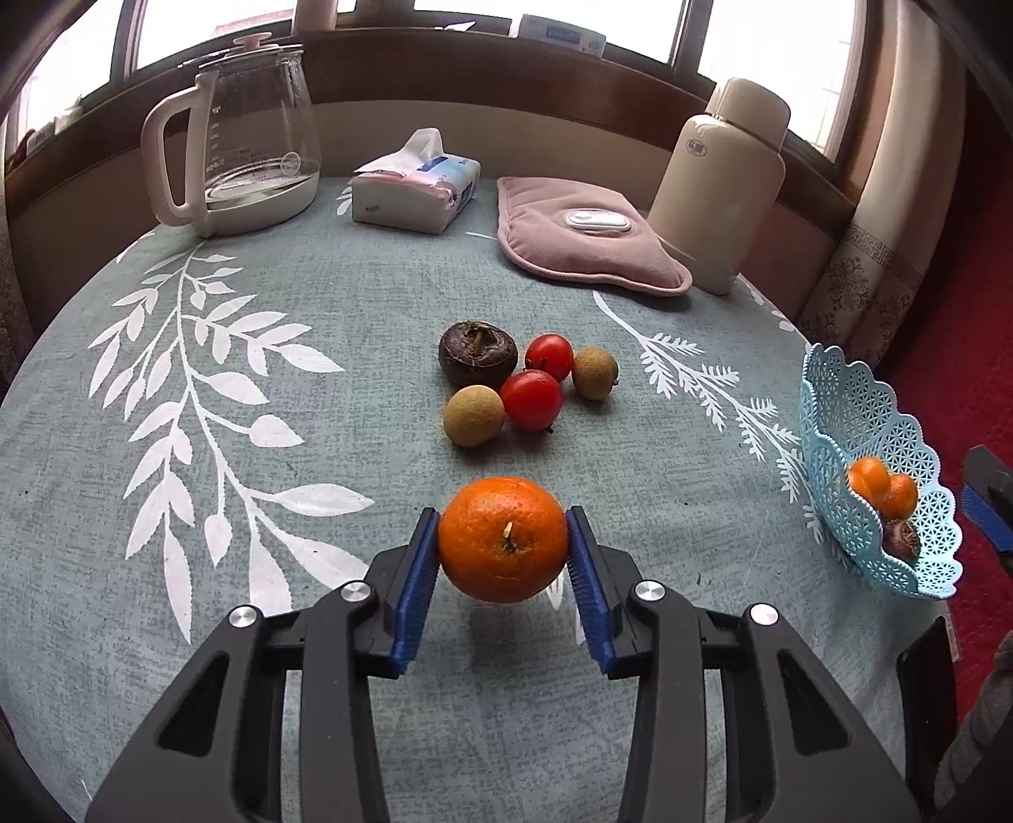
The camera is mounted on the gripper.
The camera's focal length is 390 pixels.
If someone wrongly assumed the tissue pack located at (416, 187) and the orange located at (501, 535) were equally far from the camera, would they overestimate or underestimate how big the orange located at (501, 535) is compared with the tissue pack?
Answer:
Overestimate.
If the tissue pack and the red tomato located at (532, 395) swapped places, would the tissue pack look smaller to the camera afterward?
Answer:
No.
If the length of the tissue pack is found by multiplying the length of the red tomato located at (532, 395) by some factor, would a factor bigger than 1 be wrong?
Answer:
No.
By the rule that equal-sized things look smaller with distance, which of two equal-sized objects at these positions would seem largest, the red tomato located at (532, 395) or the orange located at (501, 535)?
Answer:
The orange.
